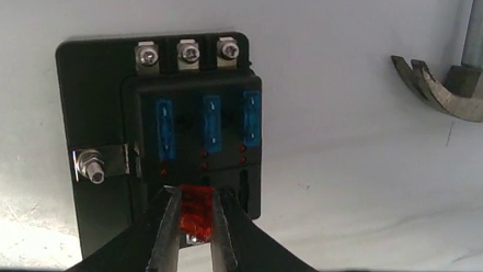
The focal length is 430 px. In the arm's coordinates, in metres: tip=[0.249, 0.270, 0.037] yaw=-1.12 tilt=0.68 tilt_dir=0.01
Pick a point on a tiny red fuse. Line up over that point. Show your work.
Tiny red fuse: pixel (195, 202)
Going straight down, the gripper lands at: (187, 198)
Offset right in the picture ≈ 0.004 m
Offset up in the picture ≈ -0.002 m
Picture right, in the arm's axes = (cos(yaw), sin(yaw)) = (cos(-1.12), sin(-1.12)) = (0.436, -0.900)
Picture up, in the arm's axes = (-sin(yaw), cos(yaw)) = (0.900, 0.436)
Move = offset right · picture right + offset up · picture up = 0.004 · (0.436, -0.900) + (-0.002) · (0.900, 0.436) = (0.000, -0.004) m
Target = tip + move = (0.249, 0.270) + (0.000, -0.004) = (0.249, 0.266) m
Distance to move = √(0.000² + (-0.004)²) = 0.004 m
Lined up to begin with (within 0.02 m)? 0.004 < 0.02, so yes
